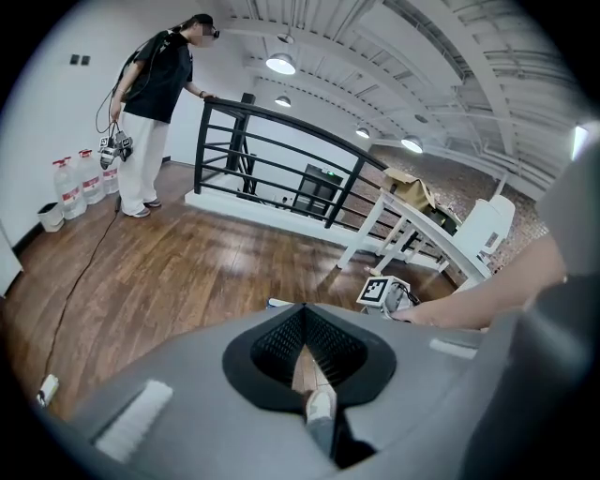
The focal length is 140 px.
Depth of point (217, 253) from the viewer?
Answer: 0.898 m.
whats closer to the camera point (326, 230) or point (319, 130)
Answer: Point (319, 130).
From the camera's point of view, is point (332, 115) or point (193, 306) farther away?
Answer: Point (332, 115).
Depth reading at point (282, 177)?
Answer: 5.489 m.
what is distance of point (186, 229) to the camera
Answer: 0.939 m.
